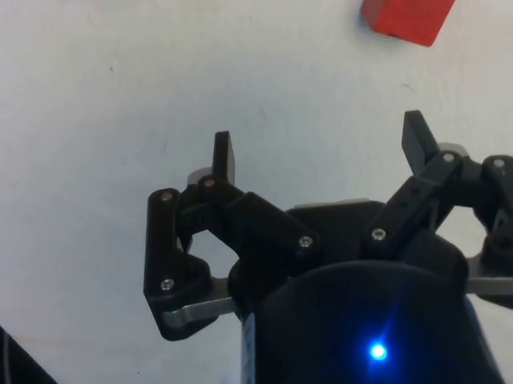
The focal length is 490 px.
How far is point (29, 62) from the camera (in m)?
0.415
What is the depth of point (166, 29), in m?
0.401
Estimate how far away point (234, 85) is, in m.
0.433
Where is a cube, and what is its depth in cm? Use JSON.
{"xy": [407, 18], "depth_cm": 34.9}
